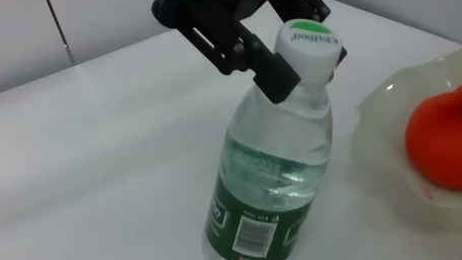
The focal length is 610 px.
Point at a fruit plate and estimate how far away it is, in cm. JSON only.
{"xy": [385, 110], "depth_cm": 47.4}
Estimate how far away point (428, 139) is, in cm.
43.2
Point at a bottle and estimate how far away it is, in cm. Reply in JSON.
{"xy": [275, 156], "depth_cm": 34.0}
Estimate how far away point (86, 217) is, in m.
0.523
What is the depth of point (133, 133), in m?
0.637
